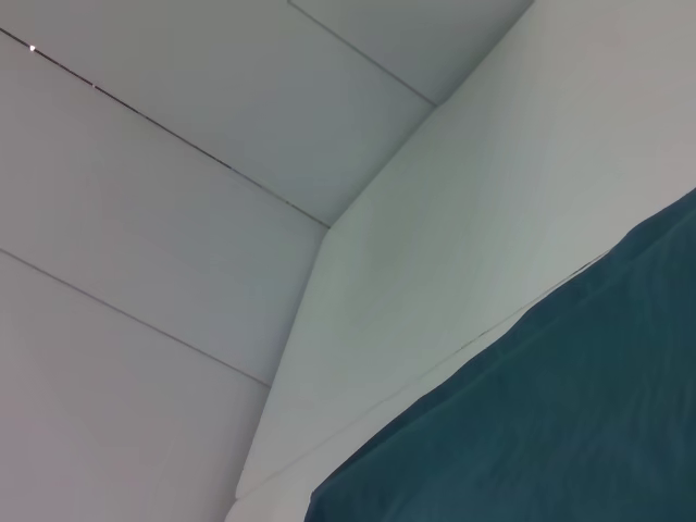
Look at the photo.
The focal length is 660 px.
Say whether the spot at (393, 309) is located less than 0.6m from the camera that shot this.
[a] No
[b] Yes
[a]
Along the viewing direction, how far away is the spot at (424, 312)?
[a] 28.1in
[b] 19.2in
[a]
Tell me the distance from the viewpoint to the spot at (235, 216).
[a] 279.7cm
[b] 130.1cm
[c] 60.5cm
[b]
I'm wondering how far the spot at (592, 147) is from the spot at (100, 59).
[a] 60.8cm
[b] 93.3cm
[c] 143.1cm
[b]
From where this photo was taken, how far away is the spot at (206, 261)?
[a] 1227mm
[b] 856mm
[a]
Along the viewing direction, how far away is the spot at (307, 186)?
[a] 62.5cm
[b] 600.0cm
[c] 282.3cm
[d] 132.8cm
[d]
